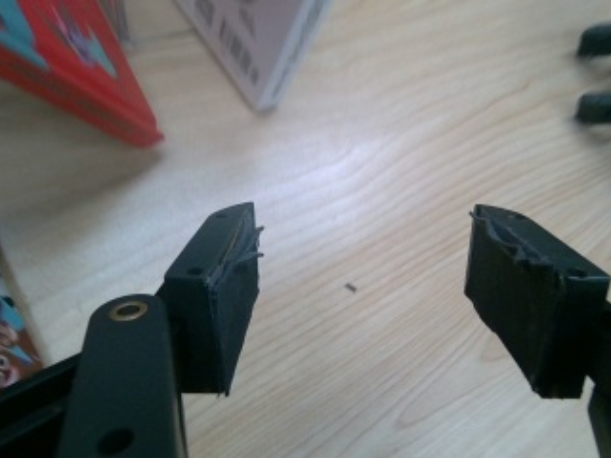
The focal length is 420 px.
the spot at pixel (186, 73) depth estimate ... 21 centimetres
the spot at pixel (335, 212) distance from viewpoint ... 21 centimetres
the spot at pixel (125, 312) camera depth ... 7 centimetres
farther-by the spot at pixel (392, 275) vs the spot at pixel (21, 353) ... 6 centimetres
closest between the spot at pixel (535, 107) and the spot at pixel (193, 426) ... the spot at pixel (193, 426)
measured distance the spot at pixel (186, 73) to the spot at pixel (21, 353) ... 14 centimetres
